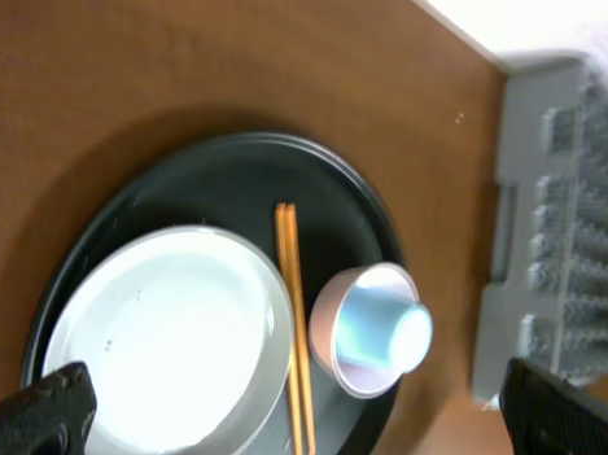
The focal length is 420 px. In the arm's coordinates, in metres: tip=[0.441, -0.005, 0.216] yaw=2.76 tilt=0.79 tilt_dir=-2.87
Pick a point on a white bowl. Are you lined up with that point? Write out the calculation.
White bowl: pixel (174, 323)
Going straight down, the gripper lands at: (87, 283)
Gap right in the picture ≈ 0.063 m
Gap up in the picture ≈ -0.035 m
Picture right, in the arm's axes = (cos(yaw), sin(yaw)) = (cos(2.76), sin(2.76)) = (-0.928, 0.372)
Picture up, in the arm's axes = (-sin(yaw), cos(yaw)) = (-0.372, -0.928)
Move = gap right · picture right + gap up · picture up = 0.063 · (-0.928, 0.372) + (-0.035) · (-0.372, -0.928) = (-0.045, 0.056) m
Goal = tip + move = (0.441, -0.005) + (-0.045, 0.056) = (0.396, 0.051) m
Length of the move = √((-0.045)² + 0.056²) = 0.072 m
Lined up (within 0.02 m)? 0.072 ≥ 0.02, so no
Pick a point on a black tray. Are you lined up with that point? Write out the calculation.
Black tray: pixel (219, 186)
Going straight down, the gripper lands at: (87, 283)
Gap right in the picture ≈ 0.099 m
Gap up in the picture ≈ 0.068 m
Picture right, in the arm's axes = (cos(yaw), sin(yaw)) = (cos(2.76), sin(2.76)) = (-0.928, 0.372)
Picture up, in the arm's axes = (-sin(yaw), cos(yaw)) = (-0.372, -0.928)
Move = gap right · picture right + gap up · picture up = 0.099 · (-0.928, 0.372) + 0.068 · (-0.372, -0.928) = (-0.117, -0.026) m
Goal = tip + move = (0.441, -0.005) + (-0.117, -0.026) = (0.324, -0.031) m
Length of the move = √((-0.117)² + (-0.026)²) = 0.120 m
Lined up (within 0.02 m)? 0.120 ≥ 0.02, so no
